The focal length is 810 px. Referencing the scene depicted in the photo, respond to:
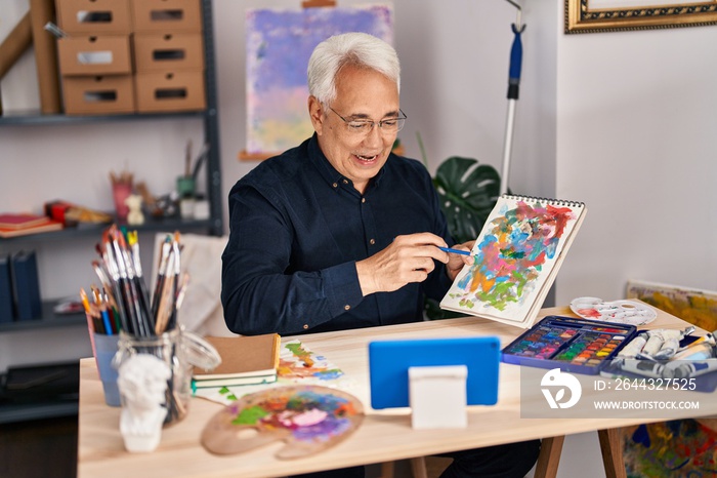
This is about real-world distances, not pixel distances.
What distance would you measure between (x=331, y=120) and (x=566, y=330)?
0.78 m

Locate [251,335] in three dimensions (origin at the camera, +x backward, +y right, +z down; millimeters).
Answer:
(-1864, -247, 223)

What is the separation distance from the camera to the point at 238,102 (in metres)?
3.86

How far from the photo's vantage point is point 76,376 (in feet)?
12.0

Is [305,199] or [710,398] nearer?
[710,398]

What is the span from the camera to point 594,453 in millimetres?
2670

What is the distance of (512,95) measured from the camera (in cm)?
292

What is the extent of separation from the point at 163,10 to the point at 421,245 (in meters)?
2.06

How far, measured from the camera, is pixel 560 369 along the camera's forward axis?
1.61 metres

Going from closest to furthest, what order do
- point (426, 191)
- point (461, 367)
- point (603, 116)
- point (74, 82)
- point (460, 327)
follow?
point (461, 367) → point (460, 327) → point (426, 191) → point (603, 116) → point (74, 82)

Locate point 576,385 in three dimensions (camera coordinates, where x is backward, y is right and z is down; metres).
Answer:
(-1.53, 0.41, 0.28)

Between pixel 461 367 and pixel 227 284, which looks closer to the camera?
pixel 461 367

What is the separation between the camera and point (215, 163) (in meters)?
3.58

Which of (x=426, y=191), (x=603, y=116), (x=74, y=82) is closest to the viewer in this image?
(x=426, y=191)

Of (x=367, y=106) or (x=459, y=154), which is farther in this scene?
(x=459, y=154)

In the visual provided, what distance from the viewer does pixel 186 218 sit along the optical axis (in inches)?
144

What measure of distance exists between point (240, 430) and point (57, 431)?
247cm

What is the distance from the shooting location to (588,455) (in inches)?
105

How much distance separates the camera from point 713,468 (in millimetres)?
2250

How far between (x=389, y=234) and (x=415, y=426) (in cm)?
88

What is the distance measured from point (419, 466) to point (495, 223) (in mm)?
619

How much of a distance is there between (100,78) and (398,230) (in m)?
1.81

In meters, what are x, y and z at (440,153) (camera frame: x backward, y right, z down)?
(-3.79, 0.39, -0.40)
